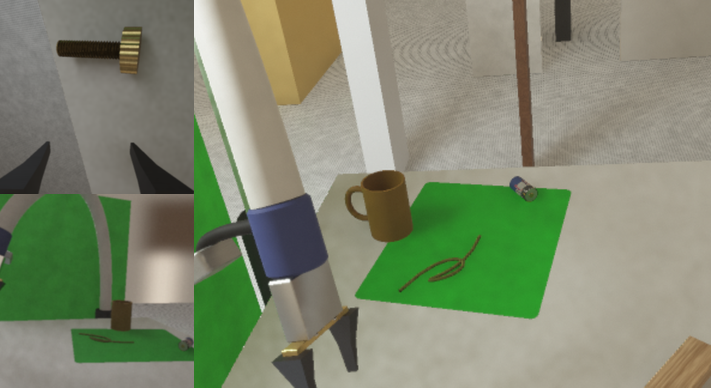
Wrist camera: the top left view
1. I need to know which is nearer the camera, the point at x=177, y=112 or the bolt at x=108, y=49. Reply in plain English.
In the depth comparison of the point at x=177, y=112 and the bolt at x=108, y=49, the closer one is the bolt at x=108, y=49.
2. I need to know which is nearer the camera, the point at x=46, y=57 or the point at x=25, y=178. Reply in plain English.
In the depth comparison of the point at x=46, y=57 and the point at x=25, y=178, the closer one is the point at x=25, y=178.
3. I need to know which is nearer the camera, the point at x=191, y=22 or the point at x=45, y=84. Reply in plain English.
In the depth comparison of the point at x=191, y=22 and the point at x=45, y=84, the closer one is the point at x=191, y=22.
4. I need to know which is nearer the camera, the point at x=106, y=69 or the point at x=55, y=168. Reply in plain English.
In the depth comparison of the point at x=106, y=69 and the point at x=55, y=168, the closer one is the point at x=106, y=69.
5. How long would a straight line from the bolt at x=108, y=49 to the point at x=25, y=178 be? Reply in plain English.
The distance from the bolt at x=108, y=49 to the point at x=25, y=178 is 141 millimetres.
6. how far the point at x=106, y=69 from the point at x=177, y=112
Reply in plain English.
Measured in 3D, the distance from the point at x=106, y=69 to the point at x=177, y=112 is 112 millimetres.
